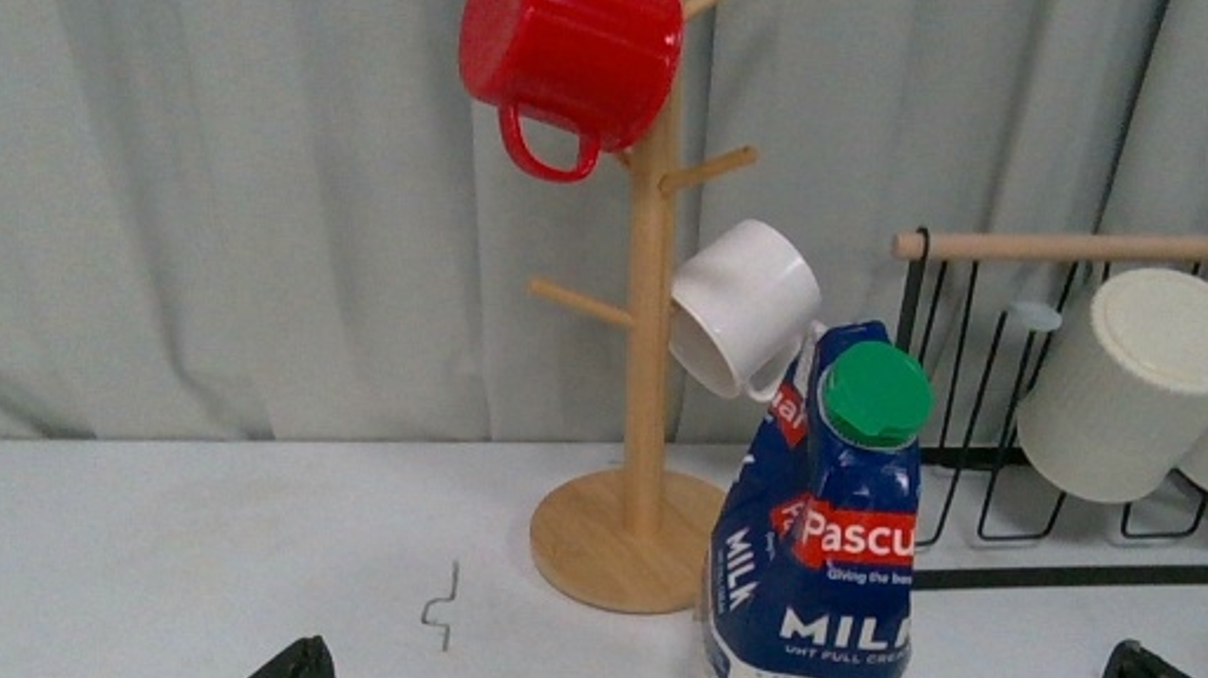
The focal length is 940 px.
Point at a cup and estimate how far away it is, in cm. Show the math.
Pixel: (571, 36)
Endpoints: (461, 29), (664, 97)
Apparent span = sqrt((664 - 461)^2 + (97 - 29)^2) = 214 px
Actual span ≈ 8.8 cm
Depth = focal length * actual span / apparent span = 940 * 8.8 / 214 = 38.7 cm
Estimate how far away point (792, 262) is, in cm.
47.3
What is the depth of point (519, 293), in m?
0.551
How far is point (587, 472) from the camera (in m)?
0.608
